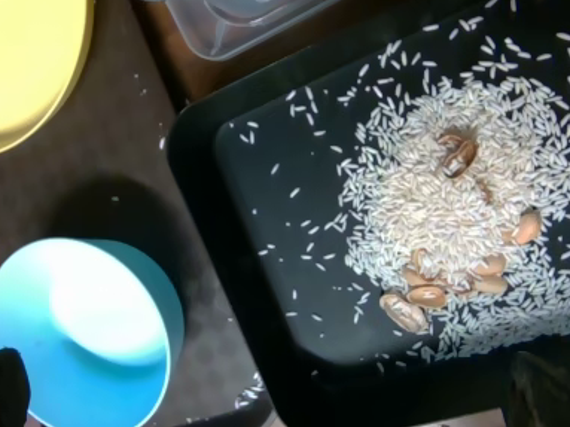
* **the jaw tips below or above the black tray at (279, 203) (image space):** Below.
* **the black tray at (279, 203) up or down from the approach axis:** Down.
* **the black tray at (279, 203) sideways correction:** Right 10 mm.
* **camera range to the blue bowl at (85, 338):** 322 mm.
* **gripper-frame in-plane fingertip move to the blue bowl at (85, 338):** Left 117 mm / down 136 mm.
